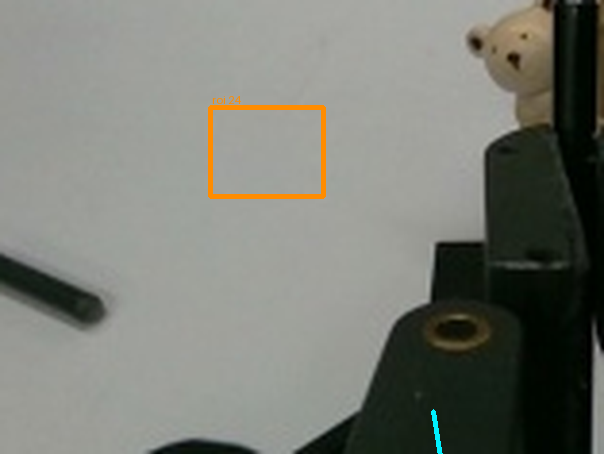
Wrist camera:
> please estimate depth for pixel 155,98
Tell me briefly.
It's 45 centimetres away.
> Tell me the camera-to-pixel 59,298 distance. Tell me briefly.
The depth is 36 centimetres.
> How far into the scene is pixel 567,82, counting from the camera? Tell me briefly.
Roughly 10 centimetres.
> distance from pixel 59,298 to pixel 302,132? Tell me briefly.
It's about 12 centimetres.
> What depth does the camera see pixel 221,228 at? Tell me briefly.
Depth: 37 centimetres.
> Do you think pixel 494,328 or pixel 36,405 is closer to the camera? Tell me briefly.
That's pixel 494,328.
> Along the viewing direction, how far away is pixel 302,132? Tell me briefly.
Estimated at 39 centimetres.
